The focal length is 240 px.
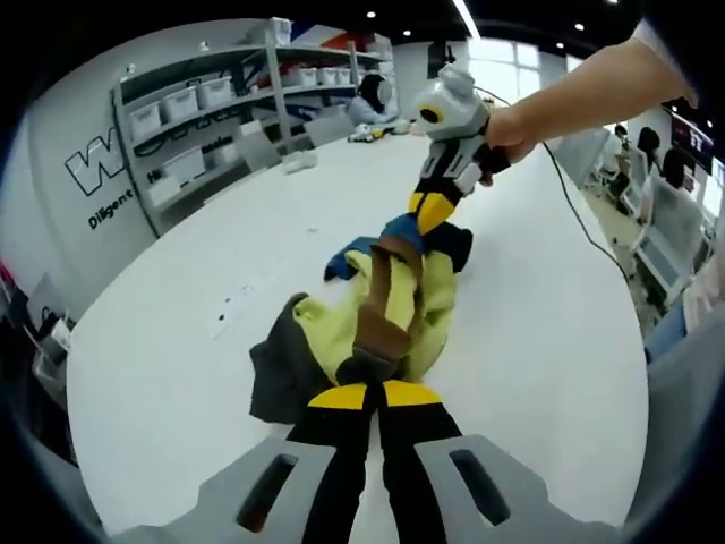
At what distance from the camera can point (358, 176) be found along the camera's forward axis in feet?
2.15

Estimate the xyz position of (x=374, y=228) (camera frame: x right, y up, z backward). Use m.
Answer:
(0.013, 0.074, -0.418)

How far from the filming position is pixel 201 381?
214mm

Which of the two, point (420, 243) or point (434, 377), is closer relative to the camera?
point (434, 377)

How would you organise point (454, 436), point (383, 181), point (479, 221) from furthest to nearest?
point (383, 181)
point (479, 221)
point (454, 436)

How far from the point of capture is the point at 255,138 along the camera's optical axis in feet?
5.79

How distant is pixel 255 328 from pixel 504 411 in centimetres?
29.2

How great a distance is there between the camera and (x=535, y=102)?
0.18m

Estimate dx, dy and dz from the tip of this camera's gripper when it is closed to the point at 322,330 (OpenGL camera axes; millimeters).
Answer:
(-37, -2, -82)

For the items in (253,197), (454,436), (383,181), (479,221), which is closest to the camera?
(454,436)

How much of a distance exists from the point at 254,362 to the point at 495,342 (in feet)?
0.83

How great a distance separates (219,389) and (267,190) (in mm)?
629

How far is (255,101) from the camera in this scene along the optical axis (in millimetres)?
2055

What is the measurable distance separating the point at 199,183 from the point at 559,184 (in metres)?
2.21

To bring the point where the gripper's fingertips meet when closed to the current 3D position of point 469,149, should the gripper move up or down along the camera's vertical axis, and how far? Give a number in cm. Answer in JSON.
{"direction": "up", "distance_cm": 18.5}

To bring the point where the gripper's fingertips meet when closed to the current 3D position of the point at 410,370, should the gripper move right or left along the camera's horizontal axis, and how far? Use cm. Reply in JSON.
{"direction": "right", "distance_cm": 4.3}

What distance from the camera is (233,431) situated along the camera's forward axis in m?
0.17

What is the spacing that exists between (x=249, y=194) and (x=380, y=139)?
2.408 ft

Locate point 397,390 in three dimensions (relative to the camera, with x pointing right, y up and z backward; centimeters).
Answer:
(1.3, -5.2, -9.4)

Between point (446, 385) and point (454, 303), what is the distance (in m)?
0.10

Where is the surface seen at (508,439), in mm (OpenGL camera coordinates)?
(123, -147, -143)

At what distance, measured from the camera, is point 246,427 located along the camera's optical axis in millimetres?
175

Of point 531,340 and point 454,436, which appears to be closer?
point 454,436

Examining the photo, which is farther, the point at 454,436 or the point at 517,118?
the point at 517,118

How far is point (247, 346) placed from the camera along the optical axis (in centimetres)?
25.2

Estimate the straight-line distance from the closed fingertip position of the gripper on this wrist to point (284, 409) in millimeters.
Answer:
93

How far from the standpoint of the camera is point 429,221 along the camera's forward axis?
0.797 feet
